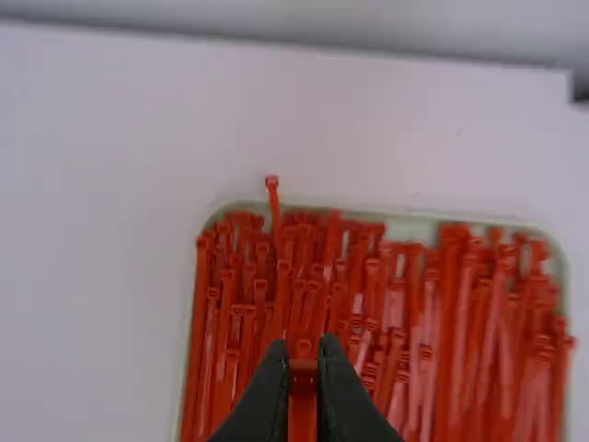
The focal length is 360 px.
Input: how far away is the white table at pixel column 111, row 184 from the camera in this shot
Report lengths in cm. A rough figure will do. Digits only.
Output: 27
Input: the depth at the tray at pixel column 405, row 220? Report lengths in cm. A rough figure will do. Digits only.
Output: 26
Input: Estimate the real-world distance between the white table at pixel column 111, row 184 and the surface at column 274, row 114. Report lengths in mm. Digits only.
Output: 134
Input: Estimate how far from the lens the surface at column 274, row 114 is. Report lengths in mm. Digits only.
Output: 279
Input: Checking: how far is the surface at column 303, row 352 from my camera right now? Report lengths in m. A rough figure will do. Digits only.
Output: 0.24
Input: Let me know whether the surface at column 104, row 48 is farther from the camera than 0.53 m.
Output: No.
